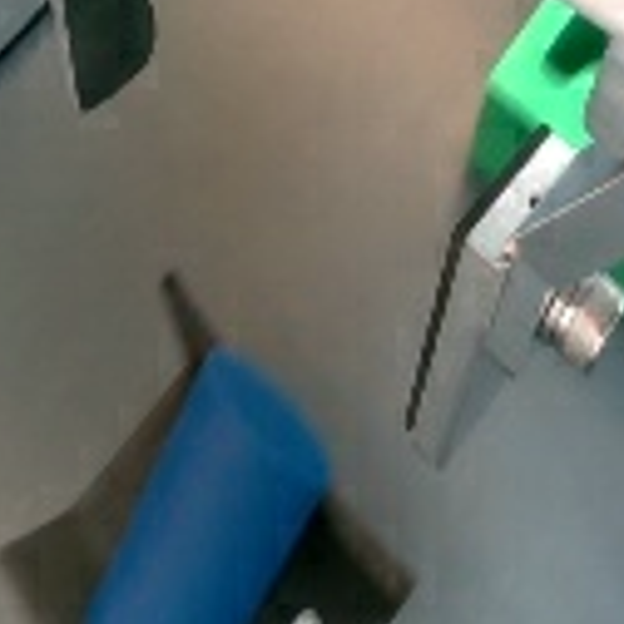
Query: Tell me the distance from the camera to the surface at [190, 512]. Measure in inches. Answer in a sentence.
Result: I'd say 10.0in.
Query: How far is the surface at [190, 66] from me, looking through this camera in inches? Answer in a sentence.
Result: I'd say 15.6in.
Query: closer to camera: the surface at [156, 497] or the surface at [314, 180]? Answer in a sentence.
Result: The surface at [156, 497] is nearer the lens.
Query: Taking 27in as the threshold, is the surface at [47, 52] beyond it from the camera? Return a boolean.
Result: false
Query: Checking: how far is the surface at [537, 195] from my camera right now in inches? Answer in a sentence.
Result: It's 4.4in away.
